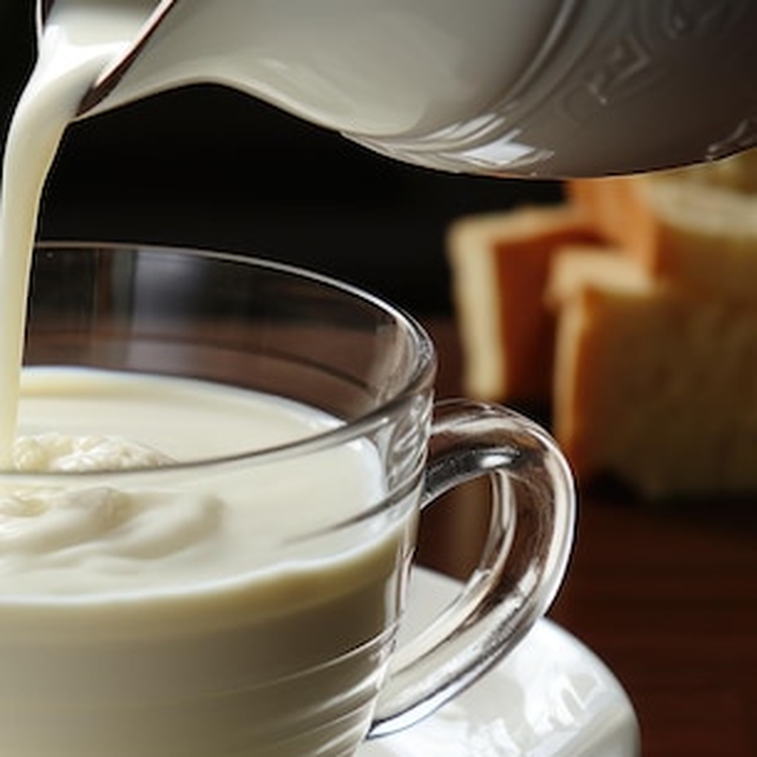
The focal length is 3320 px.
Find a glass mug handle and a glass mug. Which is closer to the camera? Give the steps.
Glass mug handle: at (500, 560), depth ≈ 47.7 cm
Glass mug: at (87, 587), depth ≈ 42.0 cm
Compare the depths: 42.0 < 47.7
Answer: glass mug
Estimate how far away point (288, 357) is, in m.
0.502
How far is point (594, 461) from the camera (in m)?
0.652
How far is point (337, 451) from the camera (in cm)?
42.9
